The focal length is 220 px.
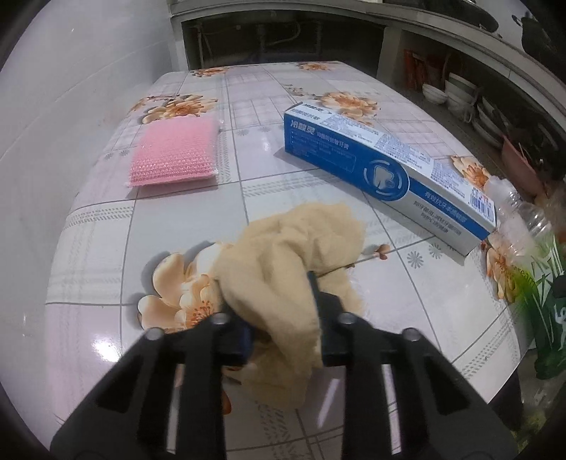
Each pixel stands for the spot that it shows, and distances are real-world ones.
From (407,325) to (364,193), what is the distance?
11.1cm

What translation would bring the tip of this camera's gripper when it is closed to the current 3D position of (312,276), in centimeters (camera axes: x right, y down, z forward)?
(1.4, -0.9, -2.4)

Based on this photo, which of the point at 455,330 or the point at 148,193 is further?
the point at 148,193

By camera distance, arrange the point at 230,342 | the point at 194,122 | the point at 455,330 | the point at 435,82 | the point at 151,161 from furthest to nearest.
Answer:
the point at 435,82, the point at 194,122, the point at 151,161, the point at 455,330, the point at 230,342

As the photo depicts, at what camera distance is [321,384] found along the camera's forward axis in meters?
0.092

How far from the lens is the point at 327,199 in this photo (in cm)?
16.9

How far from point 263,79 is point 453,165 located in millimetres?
370

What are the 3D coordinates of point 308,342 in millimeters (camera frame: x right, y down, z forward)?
(9, 45, 74)

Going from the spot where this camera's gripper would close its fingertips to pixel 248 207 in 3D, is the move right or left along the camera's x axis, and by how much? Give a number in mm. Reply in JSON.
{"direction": "left", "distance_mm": 27}

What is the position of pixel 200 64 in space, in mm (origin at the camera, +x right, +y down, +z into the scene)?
(-530, -1009, 1012)

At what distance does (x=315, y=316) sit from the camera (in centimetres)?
8.0

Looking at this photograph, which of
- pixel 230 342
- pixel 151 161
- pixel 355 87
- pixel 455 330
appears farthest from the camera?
pixel 355 87

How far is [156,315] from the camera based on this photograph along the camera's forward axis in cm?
10.8

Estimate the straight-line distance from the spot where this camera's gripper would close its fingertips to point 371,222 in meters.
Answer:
0.081

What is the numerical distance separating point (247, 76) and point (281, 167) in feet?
1.098

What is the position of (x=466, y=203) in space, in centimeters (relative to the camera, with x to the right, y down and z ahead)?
(12.7, -1.5, 11.2)

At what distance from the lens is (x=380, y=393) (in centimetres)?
4.1

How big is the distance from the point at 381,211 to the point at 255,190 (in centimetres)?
10.4

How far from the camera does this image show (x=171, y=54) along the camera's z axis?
2.023 ft

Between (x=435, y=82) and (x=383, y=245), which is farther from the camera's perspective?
(x=435, y=82)

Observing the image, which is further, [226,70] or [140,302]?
[226,70]

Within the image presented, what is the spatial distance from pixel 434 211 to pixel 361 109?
22.2cm

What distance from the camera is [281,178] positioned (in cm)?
18.2

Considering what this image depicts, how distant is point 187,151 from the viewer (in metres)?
0.164

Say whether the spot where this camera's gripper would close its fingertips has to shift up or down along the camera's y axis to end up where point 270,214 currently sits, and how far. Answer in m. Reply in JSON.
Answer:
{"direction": "up", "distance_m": 0.042}

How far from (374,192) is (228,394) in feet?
0.577

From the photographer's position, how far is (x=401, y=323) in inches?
4.37
